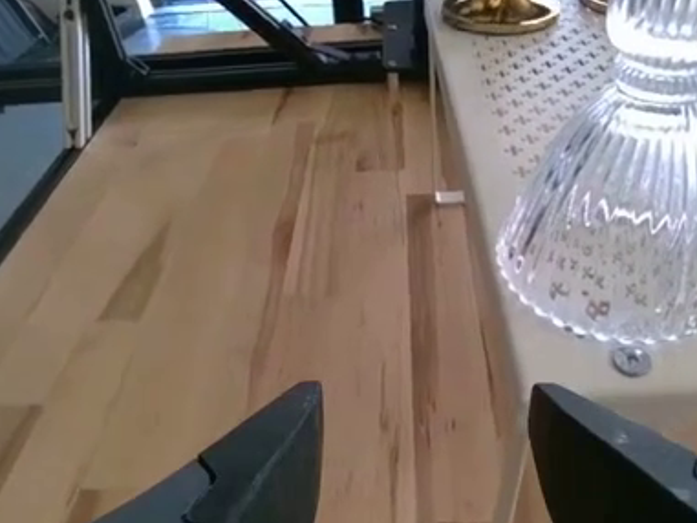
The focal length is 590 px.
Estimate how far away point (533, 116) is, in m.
0.253
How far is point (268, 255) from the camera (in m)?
0.441
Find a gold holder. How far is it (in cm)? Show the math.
Location: (502, 8)
Edge pixels: (445, 3), (557, 3)
Size in the image = 557 - 445 = 112 px
Physical size: about 6.2 cm
Depth = focal length * physical size / size in the image = 590 * 6.2 / 112 = 32.7 cm
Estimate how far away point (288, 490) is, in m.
0.078
